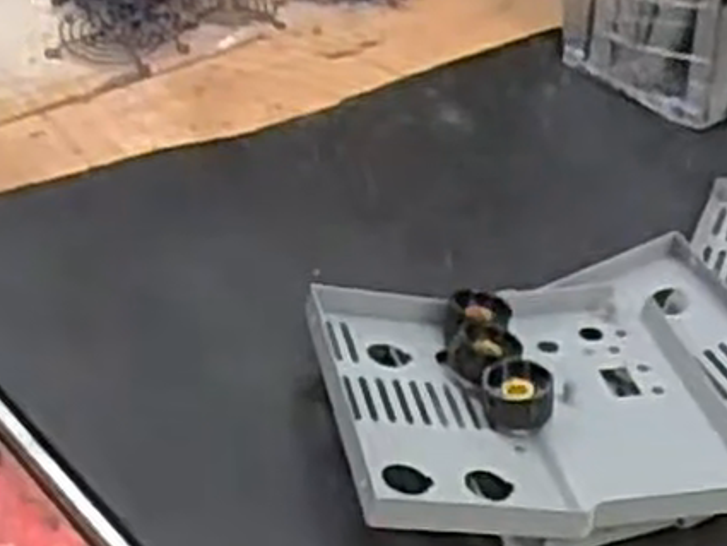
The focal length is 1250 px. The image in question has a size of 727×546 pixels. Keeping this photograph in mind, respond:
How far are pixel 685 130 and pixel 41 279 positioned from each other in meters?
0.434

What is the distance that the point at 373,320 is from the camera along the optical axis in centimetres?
59.8

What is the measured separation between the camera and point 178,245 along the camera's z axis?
0.652 m

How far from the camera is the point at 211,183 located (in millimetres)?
695

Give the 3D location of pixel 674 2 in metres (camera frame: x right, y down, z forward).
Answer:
(0.197, -0.169, 0.809)

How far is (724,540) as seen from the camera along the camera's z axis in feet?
1.682

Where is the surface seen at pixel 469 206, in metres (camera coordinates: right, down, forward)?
(0.062, -0.038, 0.730)

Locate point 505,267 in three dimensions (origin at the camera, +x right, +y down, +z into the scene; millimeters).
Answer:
(78, -2, 687)

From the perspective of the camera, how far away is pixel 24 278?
615 millimetres

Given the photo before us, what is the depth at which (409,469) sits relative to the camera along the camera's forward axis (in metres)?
0.503

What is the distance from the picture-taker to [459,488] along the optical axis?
0.501 meters

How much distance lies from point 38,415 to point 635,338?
283 mm

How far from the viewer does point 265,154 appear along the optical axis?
72.4 cm

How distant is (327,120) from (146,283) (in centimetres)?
19.0

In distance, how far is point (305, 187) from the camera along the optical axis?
27.78 inches

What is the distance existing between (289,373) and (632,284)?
18.2cm

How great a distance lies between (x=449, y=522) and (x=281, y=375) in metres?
0.138
